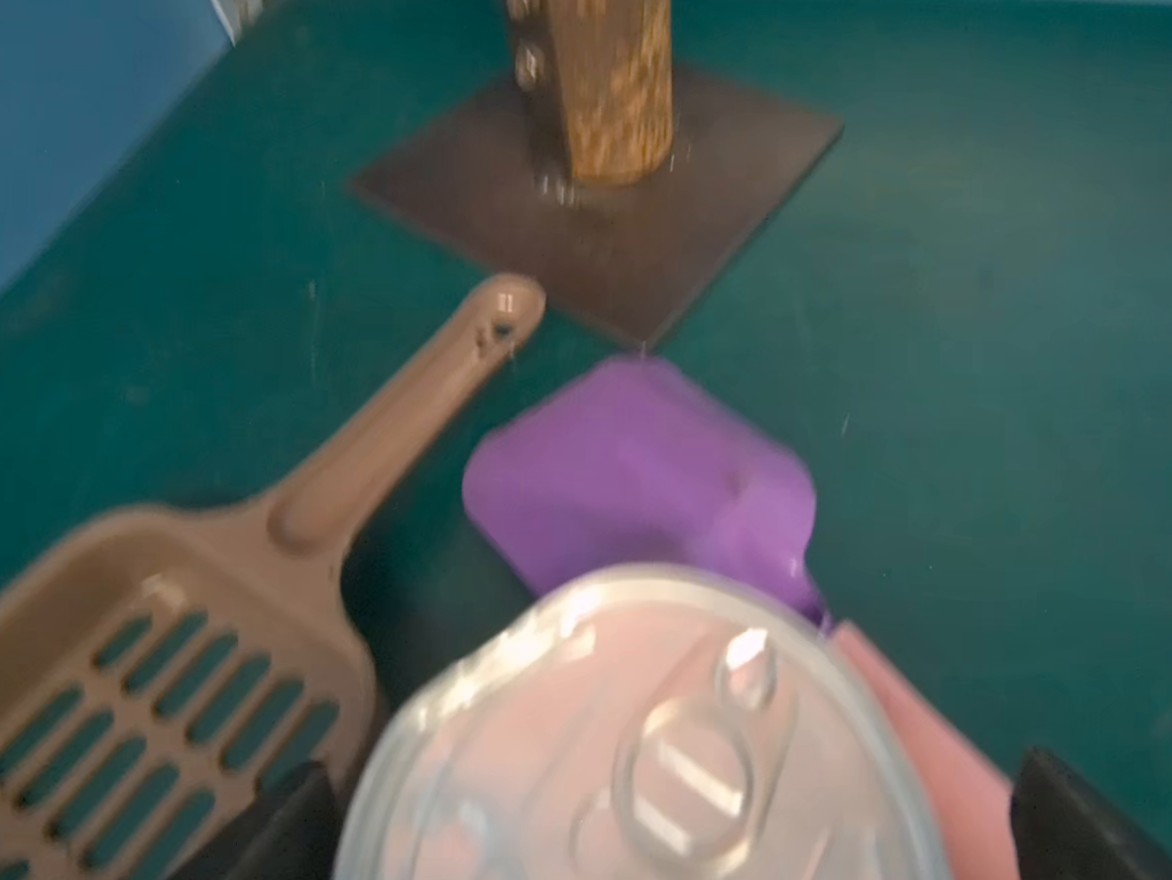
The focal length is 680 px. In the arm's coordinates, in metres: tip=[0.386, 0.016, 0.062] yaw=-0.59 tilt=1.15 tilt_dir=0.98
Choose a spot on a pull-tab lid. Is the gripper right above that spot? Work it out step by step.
Pull-tab lid: at (646, 776)
Where the gripper would land: (671, 755)
Error right in the image ≈ -0.004 m
Error up in the image ≈ -0.004 m
Image right, in the arm's axes = (cos(yaw), sin(yaw)) = (cos(-0.59), sin(-0.59)) = (0.831, -0.556)
Image up, in the arm's axes = (-sin(yaw), cos(yaw)) = (0.556, 0.831)
Move = error right × image right + error up × image up = -0.004 × (0.831, -0.556) + (-0.004) × (0.556, 0.831) = (-0.006, -0.001) m
New position = tip + move = (0.386, 0.016) + (-0.006, -0.001) = (0.380, 0.015) m
Distance to move = √((-0.006)² + (-0.001)²) = 0.006 m
Lined up (within 0.02 m)? 0.006 < 0.02, so yes
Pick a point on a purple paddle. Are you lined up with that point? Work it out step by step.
Purple paddle: at (634, 481)
Where the gripper would land: (671, 755)
Error right in the image ≈ -0.008 m
Error up in the image ≈ 0.059 m
Image right, in the arm's axes = (cos(yaw), sin(yaw)) = (cos(-0.59), sin(-0.59)) = (0.831, -0.556)
Image up, in the arm's axes = (-sin(yaw), cos(yaw)) = (0.556, 0.831)
Move = error right × image right + error up × image up = -0.008 × (0.831, -0.556) + 0.059 × (0.556, 0.831) = (0.026, 0.053) m
New position = tip + move = (0.386, 0.016) + (0.026, 0.053) = (0.412, 0.069) m
Distance to move = √(0.026² + 0.053²) = 0.059 m
Lined up (within 0.02 m)? 0.059 ≥ 0.02, so no
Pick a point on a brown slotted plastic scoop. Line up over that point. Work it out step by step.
Brown slotted plastic scoop: at (57, 724)
Where the gripper would land: (671, 755)
Error right in the image ≈ -0.132 m
Error up in the image ≈ 0.015 m
Image right, in the arm's axes = (cos(yaw), sin(yaw)) = (cos(-0.59), sin(-0.59)) = (0.831, -0.556)
Image up, in the arm's axes = (-sin(yaw), cos(yaw)) = (0.556, 0.831)
Move = error right × image right + error up × image up = -0.132 × (0.831, -0.556) + 0.015 × (0.556, 0.831) = (-0.101, 0.086) m
New position = tip + move = (0.386, 0.016) + (-0.101, 0.086) = (0.285, 0.102) m
Distance to move = √((-0.101)² + 0.086²) = 0.133 m
Lined up already (within 0.02 m)? 0.133 ≥ 0.02, so no
